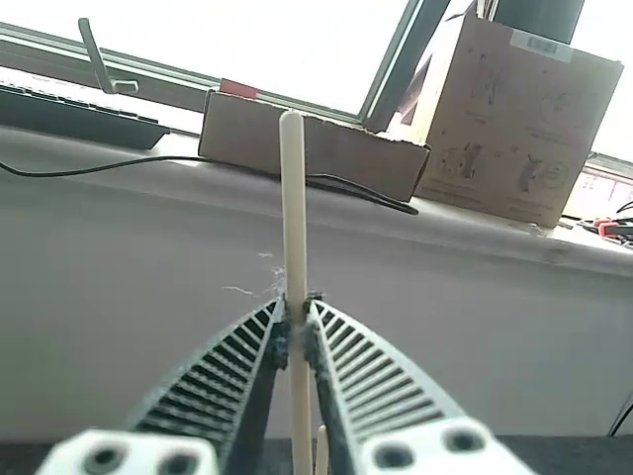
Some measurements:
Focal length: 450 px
Q: Does the gap between the lens and the upright chopstick at (292, 198) exceed 20 centimeters? Write 1 for yes and 0 for no.
A: 0
Q: Which is closer to where the photo was taken from, the spot at pixel (331, 109) or the spot at pixel (222, 194)?
A: The spot at pixel (222, 194)
Q: From where the camera stands, is the spot at pixel (475, 193) or the spot at pixel (189, 189) closer?
A: The spot at pixel (189, 189)
Q: Can you tell how far the spot at pixel (510, 430) is from the camera? A rough figure will do.
A: 57 centimeters
Q: Depth to the spot at pixel (147, 74), please. A rough figure will do.
A: 64 centimeters
Q: How far away does the spot at pixel (447, 134) sit from the point where this was shot? A rough figure will do.
A: 46 centimeters
Q: Can you estimate how far the spot at pixel (510, 430) is from the upright chopstick at (292, 198)? A rough figure will do.
A: 57 centimeters
Q: What is the Euclidean distance between the spot at pixel (222, 194) and the spot at pixel (475, 193)? A rough figure will do.
A: 28 centimeters
